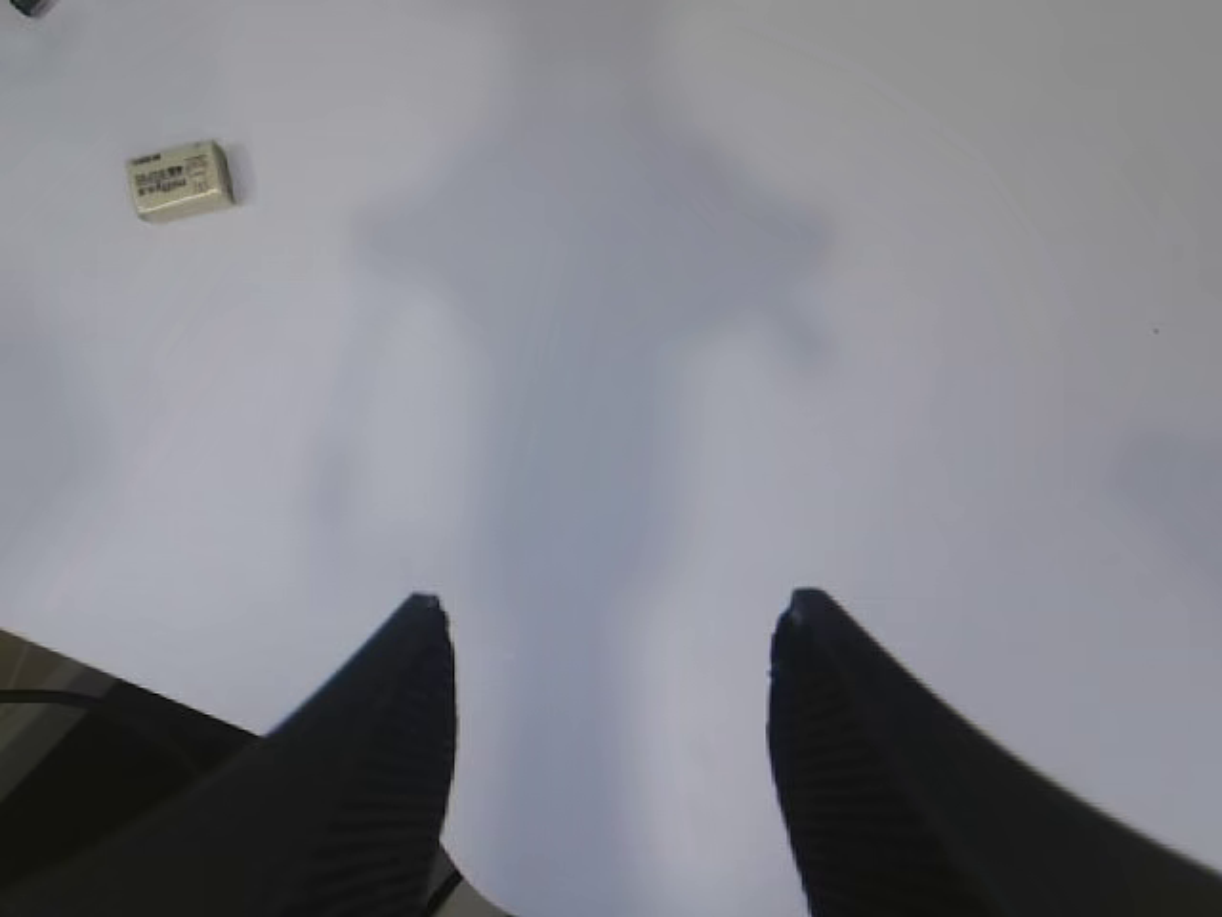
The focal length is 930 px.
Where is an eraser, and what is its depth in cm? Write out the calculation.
Location: (182, 182)
Endpoints: (128, 194), (230, 171)
Size in pixels = √((230 - 128)² + (194 - 171)²) = 105 px
Actual size ≈ 3.7 cm
Distance = focal length · actual size / size in pixels = 930 · 3.7 / 105 = 32.8 cm
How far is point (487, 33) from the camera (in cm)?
34.8
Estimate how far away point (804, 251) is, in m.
0.341
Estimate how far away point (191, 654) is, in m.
0.347
